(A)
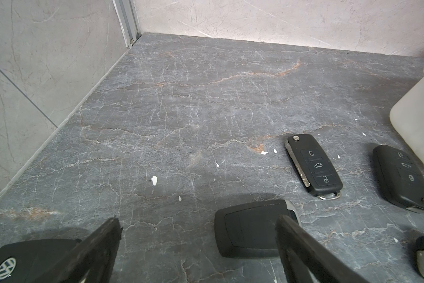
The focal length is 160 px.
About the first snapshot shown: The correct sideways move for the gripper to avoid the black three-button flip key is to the left.
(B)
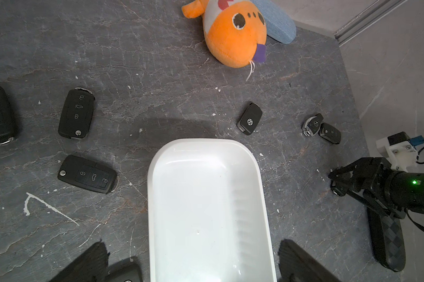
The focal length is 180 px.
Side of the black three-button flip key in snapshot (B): left.
